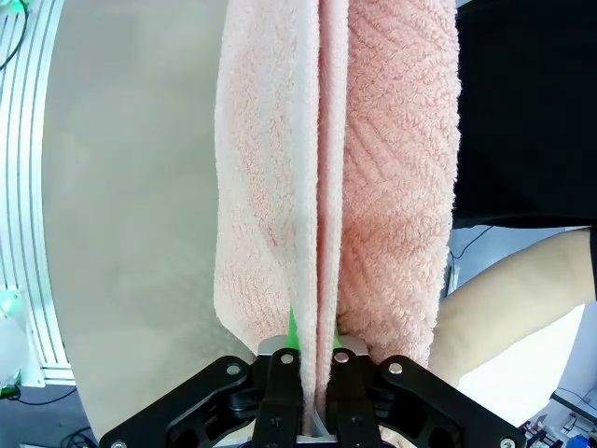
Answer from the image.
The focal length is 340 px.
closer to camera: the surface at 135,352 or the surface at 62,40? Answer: the surface at 62,40
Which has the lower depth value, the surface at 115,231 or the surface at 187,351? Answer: the surface at 115,231
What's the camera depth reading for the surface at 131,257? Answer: about 19.0 inches
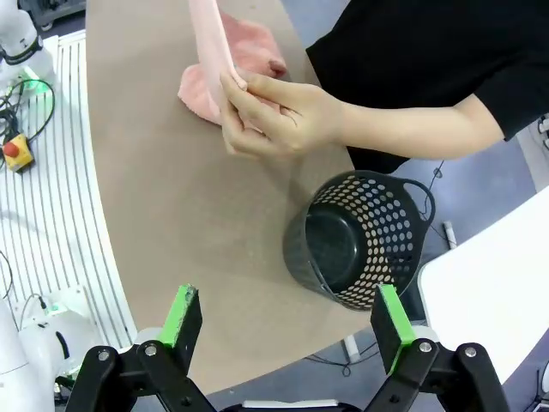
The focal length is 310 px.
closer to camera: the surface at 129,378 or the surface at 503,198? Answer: the surface at 129,378
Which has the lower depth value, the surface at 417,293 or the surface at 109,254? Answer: the surface at 109,254
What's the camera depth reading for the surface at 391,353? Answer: about 4.1 inches
